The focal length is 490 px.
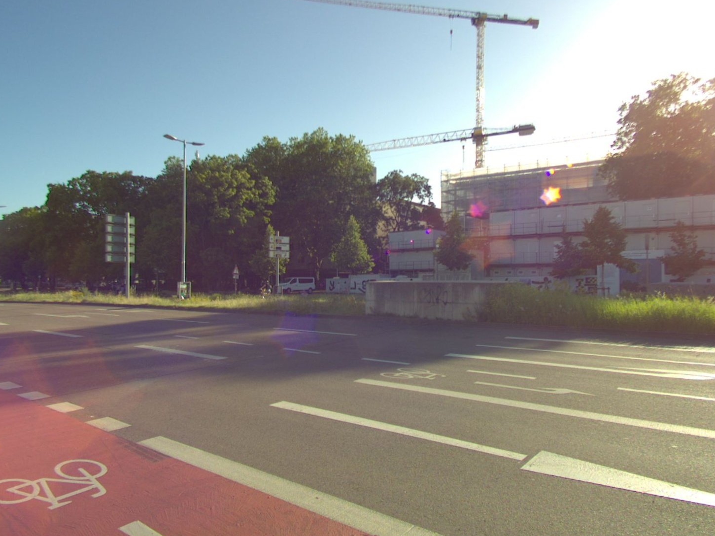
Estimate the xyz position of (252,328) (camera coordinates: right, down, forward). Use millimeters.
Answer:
(-2850, 1608, 13202)

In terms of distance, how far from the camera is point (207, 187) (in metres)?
56.1

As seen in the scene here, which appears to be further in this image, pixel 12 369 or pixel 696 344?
pixel 696 344

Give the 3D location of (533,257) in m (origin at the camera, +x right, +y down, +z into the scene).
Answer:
(17.32, -0.98, 49.40)

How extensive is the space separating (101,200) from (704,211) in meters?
71.7

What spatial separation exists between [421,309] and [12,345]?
1037 cm

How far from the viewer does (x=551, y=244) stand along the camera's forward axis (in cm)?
4853

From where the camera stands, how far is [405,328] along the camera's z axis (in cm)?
1279

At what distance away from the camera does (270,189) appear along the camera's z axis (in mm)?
62317

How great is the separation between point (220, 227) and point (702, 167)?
162 feet

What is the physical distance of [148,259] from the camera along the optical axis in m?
53.2

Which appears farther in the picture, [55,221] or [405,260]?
[55,221]

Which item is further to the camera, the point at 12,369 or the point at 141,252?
the point at 141,252

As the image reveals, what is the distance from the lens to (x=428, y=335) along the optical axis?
37.5ft

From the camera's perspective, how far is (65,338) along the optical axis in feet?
38.2

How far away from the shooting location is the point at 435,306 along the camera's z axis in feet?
47.3

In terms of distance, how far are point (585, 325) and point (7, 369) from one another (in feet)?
38.3

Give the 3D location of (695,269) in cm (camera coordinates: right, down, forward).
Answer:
(2573, 9, 3876)

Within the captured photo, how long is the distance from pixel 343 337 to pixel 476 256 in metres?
23.2

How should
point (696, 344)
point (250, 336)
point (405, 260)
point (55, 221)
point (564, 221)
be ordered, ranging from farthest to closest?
point (55, 221) > point (405, 260) > point (564, 221) > point (250, 336) > point (696, 344)

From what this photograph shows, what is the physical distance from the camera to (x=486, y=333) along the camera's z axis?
37.6 ft

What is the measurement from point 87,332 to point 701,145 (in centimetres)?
5356

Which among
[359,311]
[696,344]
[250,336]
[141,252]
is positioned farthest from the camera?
[141,252]
